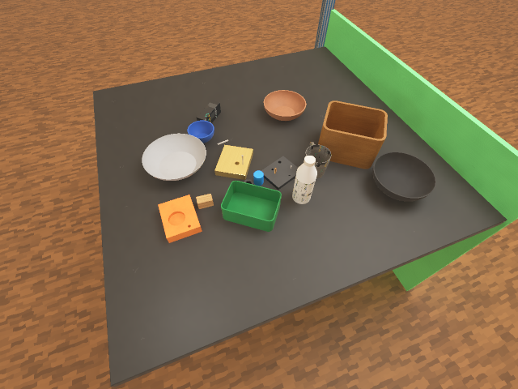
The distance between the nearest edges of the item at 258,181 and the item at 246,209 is 43mm.
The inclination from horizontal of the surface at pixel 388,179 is 3 degrees.
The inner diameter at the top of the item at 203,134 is 89mm.
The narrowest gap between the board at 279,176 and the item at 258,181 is 11mm.
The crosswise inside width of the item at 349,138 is 146mm.
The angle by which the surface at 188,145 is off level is 45 degrees.
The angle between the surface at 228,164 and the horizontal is 0 degrees.
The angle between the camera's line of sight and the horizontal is 54 degrees.
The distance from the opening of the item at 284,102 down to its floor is 49mm.
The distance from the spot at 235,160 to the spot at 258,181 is 123mm.
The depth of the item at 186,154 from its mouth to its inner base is 49mm.
